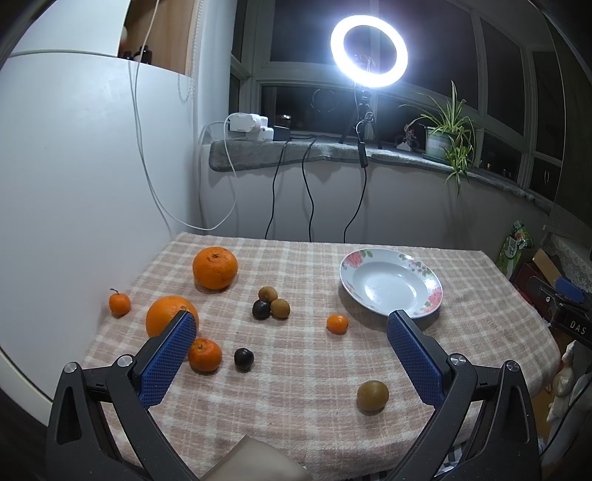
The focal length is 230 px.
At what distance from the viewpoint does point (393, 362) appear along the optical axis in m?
0.231

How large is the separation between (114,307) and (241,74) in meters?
1.171

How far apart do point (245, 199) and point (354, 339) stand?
0.488m

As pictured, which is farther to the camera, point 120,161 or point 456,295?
point 456,295

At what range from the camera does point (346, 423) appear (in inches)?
6.58

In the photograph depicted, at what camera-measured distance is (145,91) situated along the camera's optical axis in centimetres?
28.1

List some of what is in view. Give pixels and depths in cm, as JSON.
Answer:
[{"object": "empty floral-rimmed white plate", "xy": [429, 281], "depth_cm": 33.3}, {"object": "pink checked tablecloth", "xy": [296, 370], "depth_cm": 22.7}]

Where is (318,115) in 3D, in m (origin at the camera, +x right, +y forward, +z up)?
(0.162, 1.191, 0.773)

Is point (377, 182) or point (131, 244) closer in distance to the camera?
point (131, 244)

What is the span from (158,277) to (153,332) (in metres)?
0.180

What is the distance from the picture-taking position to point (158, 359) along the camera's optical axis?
0.067 meters

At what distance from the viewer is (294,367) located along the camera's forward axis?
0.754 ft

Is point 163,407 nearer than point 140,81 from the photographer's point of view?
Yes

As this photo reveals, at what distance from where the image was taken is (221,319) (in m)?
0.286

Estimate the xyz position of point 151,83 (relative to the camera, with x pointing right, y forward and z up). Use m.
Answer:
(-0.269, 0.288, 0.312)

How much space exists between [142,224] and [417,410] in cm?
51.0

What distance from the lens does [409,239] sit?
26.43 inches

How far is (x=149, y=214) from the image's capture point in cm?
38.3
